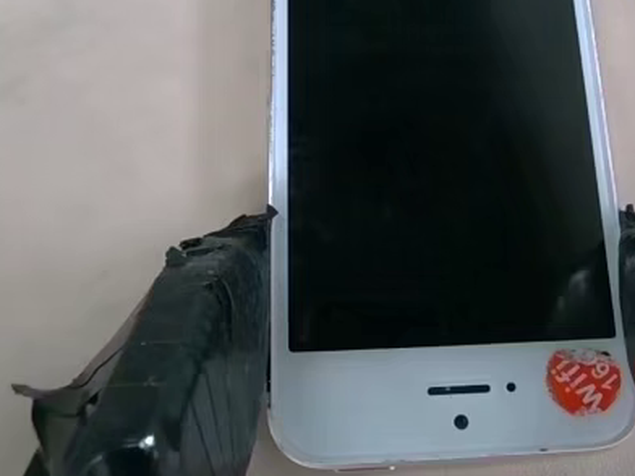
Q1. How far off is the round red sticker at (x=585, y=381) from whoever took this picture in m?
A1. 0.092

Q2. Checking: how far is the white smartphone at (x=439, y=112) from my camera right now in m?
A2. 0.102

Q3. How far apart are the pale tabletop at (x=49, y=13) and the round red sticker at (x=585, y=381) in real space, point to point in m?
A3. 0.113

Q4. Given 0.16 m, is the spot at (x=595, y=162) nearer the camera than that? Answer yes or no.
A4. yes

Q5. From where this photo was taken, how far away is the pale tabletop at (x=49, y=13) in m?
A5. 0.120

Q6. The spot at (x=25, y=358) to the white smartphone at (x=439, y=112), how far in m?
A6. 0.077

